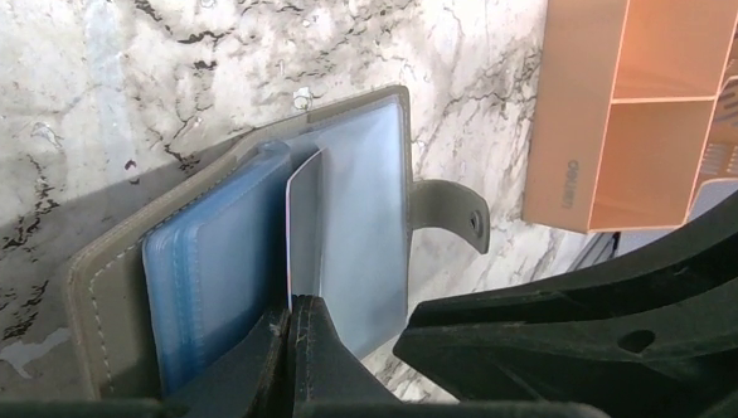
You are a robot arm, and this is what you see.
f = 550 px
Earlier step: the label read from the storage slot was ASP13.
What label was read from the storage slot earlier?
ASP13
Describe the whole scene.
An open grey card holder with clear bluish plastic sleeves lies on a marble-patterned surface, with its snap strap sticking out to the right. Dark gripper fingers reach in from the bottom and right, near a thin card or sleeve standing up in the middle of the holder. An orange organizer with compartments is at the upper right.
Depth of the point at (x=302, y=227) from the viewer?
The camera's distance to the point at (x=302, y=227) comes out to 14.9 cm.
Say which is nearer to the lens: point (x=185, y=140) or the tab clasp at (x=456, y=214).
Of the tab clasp at (x=456, y=214) and point (x=185, y=140), the one nearer the lens is point (x=185, y=140).
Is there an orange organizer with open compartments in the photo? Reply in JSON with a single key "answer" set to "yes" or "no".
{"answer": "yes"}
